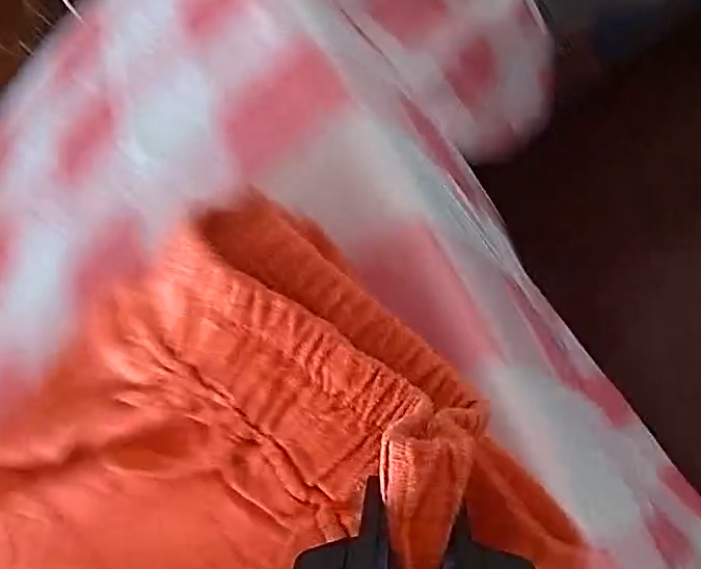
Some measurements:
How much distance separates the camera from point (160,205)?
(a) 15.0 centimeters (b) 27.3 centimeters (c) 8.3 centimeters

(b) 27.3 centimeters

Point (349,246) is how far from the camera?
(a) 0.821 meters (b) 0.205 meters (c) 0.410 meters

(b) 0.205 meters

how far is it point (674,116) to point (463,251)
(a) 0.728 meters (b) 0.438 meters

(a) 0.728 meters

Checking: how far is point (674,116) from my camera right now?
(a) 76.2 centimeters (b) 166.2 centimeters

(a) 76.2 centimeters

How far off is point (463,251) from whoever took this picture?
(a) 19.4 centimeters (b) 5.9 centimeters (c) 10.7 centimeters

(a) 19.4 centimeters

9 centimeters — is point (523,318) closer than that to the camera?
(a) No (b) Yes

(a) No

